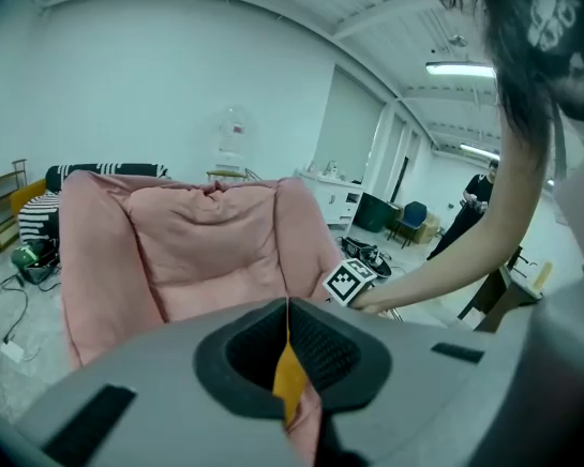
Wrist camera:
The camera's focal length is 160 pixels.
> Judging by depth only, is the surface at [368, 292] nearer to the viewer than the surface at [420, 309]? True or false?
true
> What's the depth to the surface at [348, 89]?
1.92 m, roughly.
> Compute the depth of the surface at [363, 163] in camera coordinates.
I'd say 2.84 m.
> Between the surface at [388, 144] and the surface at [355, 76], which is nearer the lens?
Closer: the surface at [355, 76]
> How far away does the surface at [372, 207] sit from the point where this was shot?
Maybe 2.63 m.
